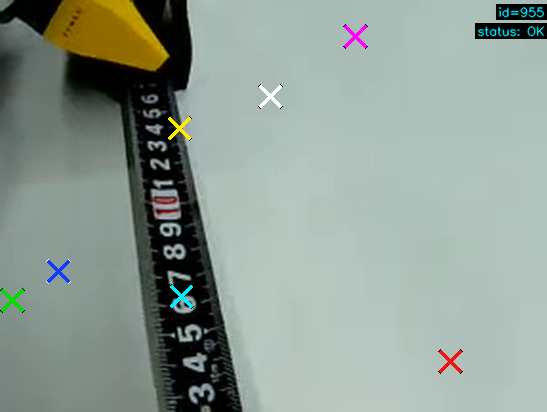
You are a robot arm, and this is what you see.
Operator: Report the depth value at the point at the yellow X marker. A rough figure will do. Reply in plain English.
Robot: The point at the yellow X marker sits about 16 centimetres away.
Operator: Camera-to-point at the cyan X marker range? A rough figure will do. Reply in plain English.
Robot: The depth is 12 centimetres.
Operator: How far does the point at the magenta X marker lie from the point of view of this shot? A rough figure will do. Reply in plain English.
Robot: Looks like 21 centimetres.
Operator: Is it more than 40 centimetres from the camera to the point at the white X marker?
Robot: no
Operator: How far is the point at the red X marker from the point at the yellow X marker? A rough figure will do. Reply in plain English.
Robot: Somewhere around 14 centimetres.
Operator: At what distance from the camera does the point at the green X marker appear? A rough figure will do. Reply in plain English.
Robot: I'd estimate 13 centimetres.
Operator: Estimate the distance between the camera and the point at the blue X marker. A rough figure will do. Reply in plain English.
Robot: Roughly 13 centimetres.
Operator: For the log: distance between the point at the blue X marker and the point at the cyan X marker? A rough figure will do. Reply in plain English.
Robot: 6 centimetres
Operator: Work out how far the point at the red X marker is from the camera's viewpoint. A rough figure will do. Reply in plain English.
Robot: Maybe 13 centimetres.
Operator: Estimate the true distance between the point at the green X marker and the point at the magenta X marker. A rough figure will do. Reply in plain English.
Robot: Approximately 21 centimetres.
